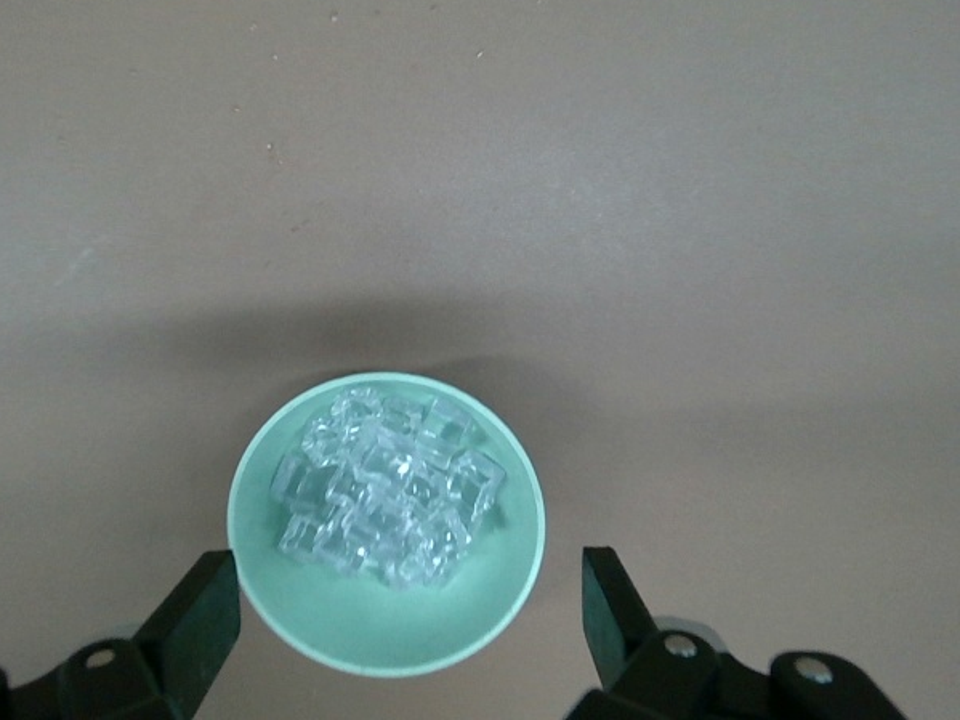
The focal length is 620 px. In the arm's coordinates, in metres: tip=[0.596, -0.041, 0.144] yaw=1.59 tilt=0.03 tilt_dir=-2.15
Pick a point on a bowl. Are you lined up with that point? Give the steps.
Bowl: at (356, 624)
Spot straight below the gripper: (430, 440)
Error right in the image ≈ -0.037 m
Error up in the image ≈ -0.088 m
Image right, in the arm's axes = (cos(yaw), sin(yaw)) = (cos(1.59), sin(1.59)) = (-0.019, 1.000)
Image up, in the arm's axes = (-sin(yaw), cos(yaw)) = (-1.000, -0.019)
Move = error right · image right + error up · image up = -0.037 · (-0.019, 1.000) + (-0.088) · (-1.000, -0.019) = (0.089, -0.035) m
Goal = tip + move = (0.596, -0.041) + (0.089, -0.035) = (0.685, -0.076) m
Distance to move = √(0.089² + (-0.035)²) = 0.096 m
Lined up (within 0.02 m)? 0.096 ≥ 0.02, so no
